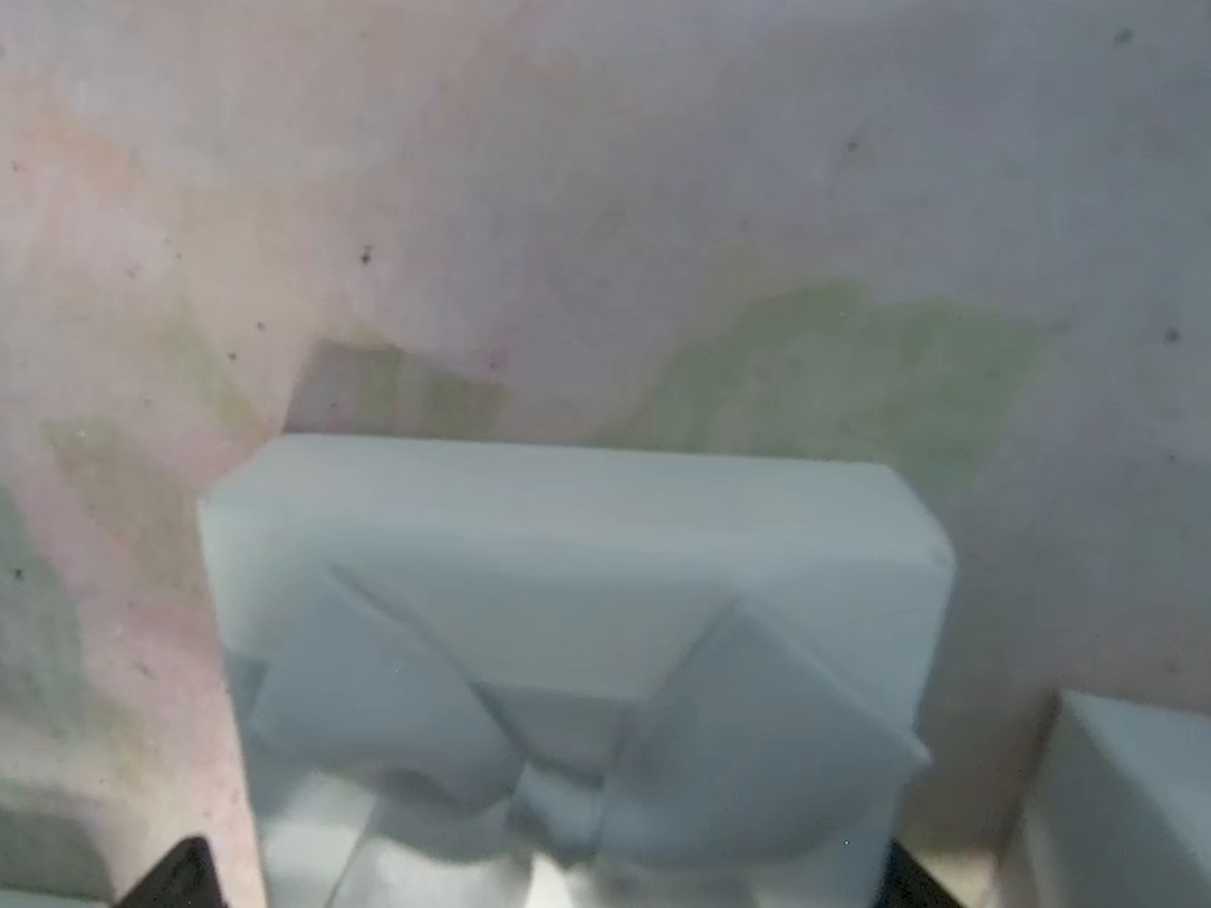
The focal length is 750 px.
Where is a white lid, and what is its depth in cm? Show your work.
Location: (575, 620)
Edges: (242, 744), (910, 781)
Size in pixels = sqrt((910 - 242)**2 + (781 - 744)**2) = 669 px
Actual size ~ 6.9 cm
Distance = focal length * actual size / size in pixels = 750 * 6.9 / 669 = 7.7 cm
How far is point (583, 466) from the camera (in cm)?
8.6
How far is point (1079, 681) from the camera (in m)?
0.091
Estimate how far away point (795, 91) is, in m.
0.077
